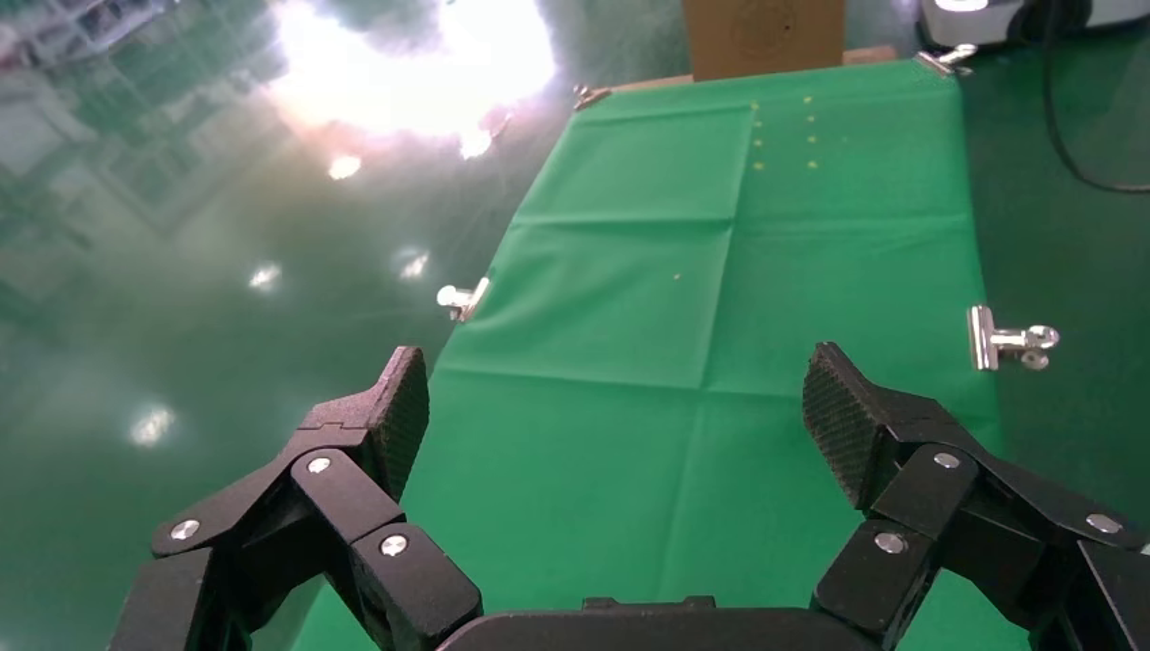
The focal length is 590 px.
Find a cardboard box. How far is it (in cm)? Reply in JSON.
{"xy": [756, 37], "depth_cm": 150.3}
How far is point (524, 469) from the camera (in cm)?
59.9
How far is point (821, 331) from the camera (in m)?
0.630
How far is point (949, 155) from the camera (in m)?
0.739
